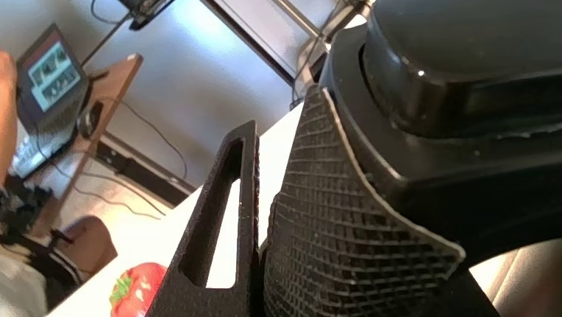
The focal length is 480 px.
**By what amount is pixel (180, 122) deeper than pixel (336, 112)? Round it.**
About 1.7 metres.

**By what amount is pixel (113, 182) deeper than pixel (84, 254)? Round it.**
About 0.3 metres.

**By what amount is pixel (121, 216) deeper than pixel (31, 59)? Round it.**
About 0.3 metres.

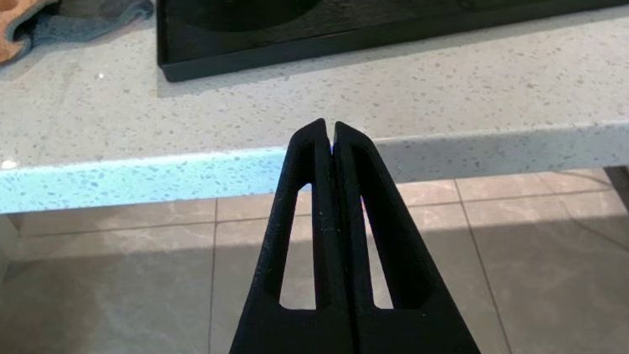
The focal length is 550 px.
**By what amount is pixel (246, 216) deeper than pixel (20, 78)? Round it.**
About 1.0 metres.

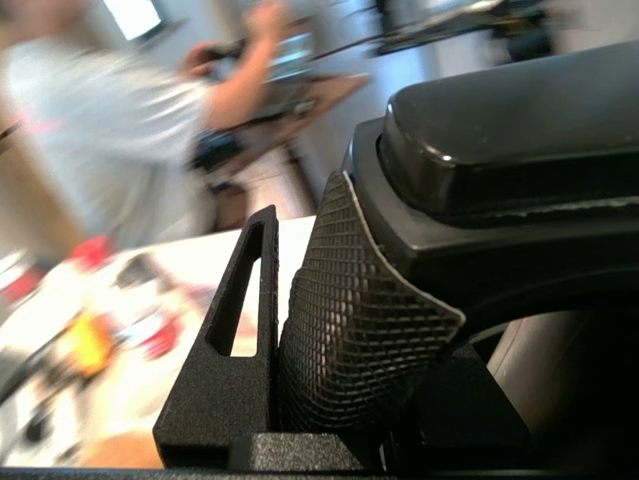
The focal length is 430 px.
**By what amount is pixel (18, 217) deeper than pixel (569, 21)? Round it.**
About 0.6 metres.

